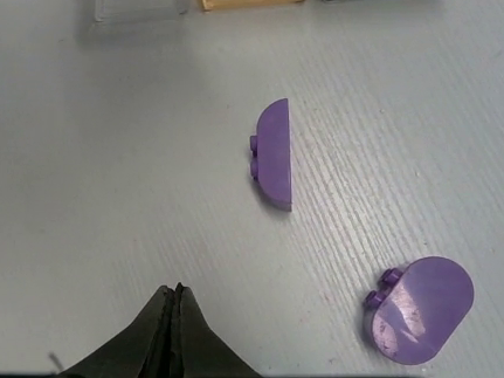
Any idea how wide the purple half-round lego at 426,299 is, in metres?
0.048 metres.
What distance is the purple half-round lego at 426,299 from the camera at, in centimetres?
24.6 centimetres.
